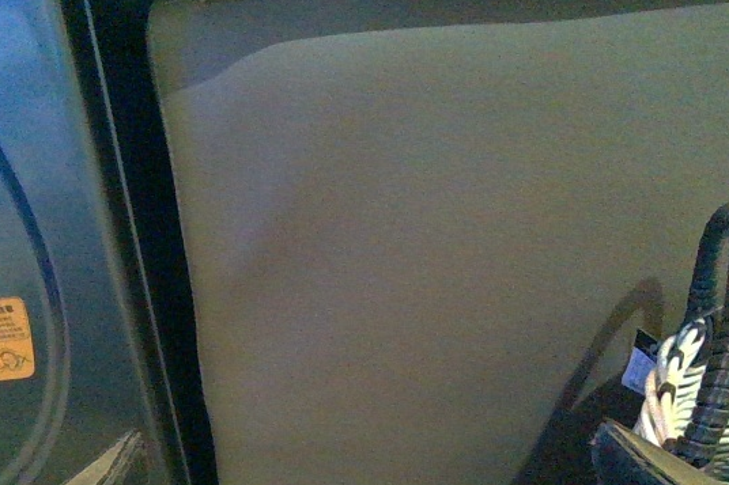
Looking at this frame, should the TCP go left to align with the two-tone woven basket @ 707,393? Answer: no
Teleop check — nudging the hand 5.6 cm forward, would it still be short of the two-tone woven basket @ 707,393? Answer: yes
